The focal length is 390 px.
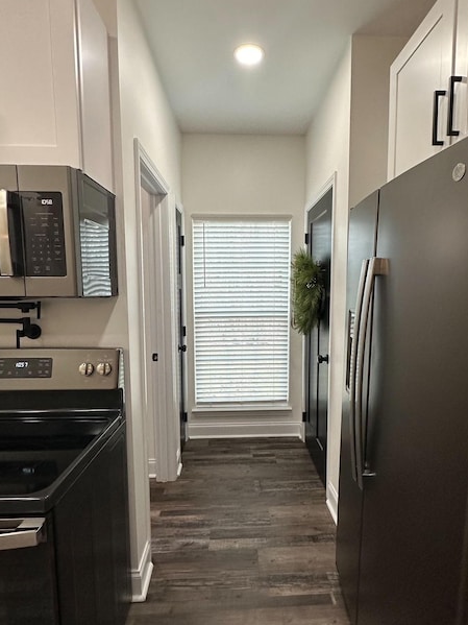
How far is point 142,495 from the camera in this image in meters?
1.97

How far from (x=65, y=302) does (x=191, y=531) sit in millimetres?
1615

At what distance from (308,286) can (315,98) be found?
1.35 m

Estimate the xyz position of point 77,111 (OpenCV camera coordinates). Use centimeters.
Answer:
(-54, -70, 140)

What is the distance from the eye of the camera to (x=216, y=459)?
334 centimetres

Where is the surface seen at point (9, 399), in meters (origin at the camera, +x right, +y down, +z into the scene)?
(-0.95, 0.37, 1.70)

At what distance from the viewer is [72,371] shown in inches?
66.9

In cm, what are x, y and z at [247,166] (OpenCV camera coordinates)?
(13, -131, 356)

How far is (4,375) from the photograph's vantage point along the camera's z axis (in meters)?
1.69

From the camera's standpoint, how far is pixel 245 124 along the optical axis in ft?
10.9

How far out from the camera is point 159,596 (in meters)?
1.92

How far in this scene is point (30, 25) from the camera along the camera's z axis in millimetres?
1384

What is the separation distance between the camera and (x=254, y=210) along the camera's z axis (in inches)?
141

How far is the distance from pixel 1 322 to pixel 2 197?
1.98 ft

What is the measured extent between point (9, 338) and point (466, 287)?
67.8 inches

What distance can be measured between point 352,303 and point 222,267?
82.8 inches

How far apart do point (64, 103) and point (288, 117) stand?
7.24 ft

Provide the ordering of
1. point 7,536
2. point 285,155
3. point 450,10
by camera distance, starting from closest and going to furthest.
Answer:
point 7,536 → point 450,10 → point 285,155

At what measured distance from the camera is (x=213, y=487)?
9.49 ft

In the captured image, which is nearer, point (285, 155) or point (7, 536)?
point (7, 536)

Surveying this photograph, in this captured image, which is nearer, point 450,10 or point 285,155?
point 450,10

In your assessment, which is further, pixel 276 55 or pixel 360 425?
pixel 276 55

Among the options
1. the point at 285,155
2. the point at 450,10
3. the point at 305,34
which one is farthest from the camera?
the point at 285,155
